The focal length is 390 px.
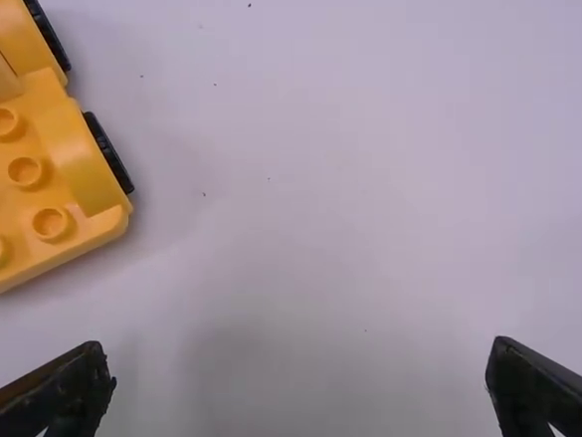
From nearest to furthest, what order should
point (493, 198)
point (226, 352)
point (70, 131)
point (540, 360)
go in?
point (540, 360) → point (70, 131) → point (226, 352) → point (493, 198)

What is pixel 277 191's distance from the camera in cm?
13.8

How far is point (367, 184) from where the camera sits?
14.5cm

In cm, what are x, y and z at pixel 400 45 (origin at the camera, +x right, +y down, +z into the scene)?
(4.7, -7.4, 16.5)

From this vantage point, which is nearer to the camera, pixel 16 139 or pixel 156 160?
pixel 16 139

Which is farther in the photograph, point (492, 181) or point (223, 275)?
point (492, 181)

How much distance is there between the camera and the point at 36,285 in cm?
11.6

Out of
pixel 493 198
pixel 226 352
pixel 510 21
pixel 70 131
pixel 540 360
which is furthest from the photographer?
pixel 510 21

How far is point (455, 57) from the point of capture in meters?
0.170

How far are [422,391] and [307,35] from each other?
0.140 m

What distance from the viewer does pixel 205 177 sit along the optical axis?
13.4 cm

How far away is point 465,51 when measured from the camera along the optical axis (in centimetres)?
17.2

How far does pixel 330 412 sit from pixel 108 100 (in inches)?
5.02

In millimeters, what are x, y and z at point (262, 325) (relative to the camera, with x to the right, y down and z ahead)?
(-9, 34, 125)

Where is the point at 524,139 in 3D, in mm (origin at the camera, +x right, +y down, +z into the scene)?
(100, -34, 165)

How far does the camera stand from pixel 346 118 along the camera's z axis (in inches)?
5.94

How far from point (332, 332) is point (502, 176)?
0.314 ft

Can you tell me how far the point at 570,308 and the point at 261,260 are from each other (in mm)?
121

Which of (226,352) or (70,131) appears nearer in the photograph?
(70,131)

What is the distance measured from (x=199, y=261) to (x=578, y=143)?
17.0 cm

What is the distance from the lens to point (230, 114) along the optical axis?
142 millimetres

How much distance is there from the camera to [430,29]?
17.1 cm

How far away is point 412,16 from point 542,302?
13.1 cm
